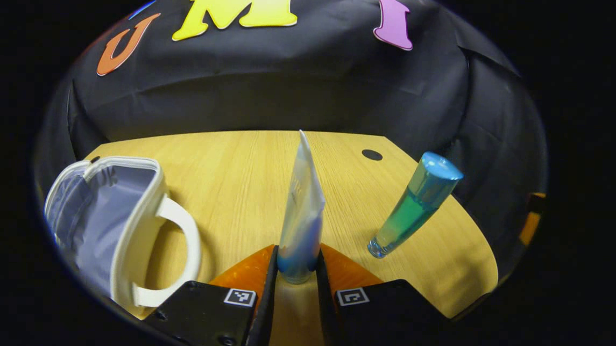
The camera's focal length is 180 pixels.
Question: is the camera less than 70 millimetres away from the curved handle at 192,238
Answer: no

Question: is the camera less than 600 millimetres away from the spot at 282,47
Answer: yes

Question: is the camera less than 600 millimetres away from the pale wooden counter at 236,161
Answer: yes

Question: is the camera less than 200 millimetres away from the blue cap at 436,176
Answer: yes

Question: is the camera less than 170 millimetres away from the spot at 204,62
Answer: no

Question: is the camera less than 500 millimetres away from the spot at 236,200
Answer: yes

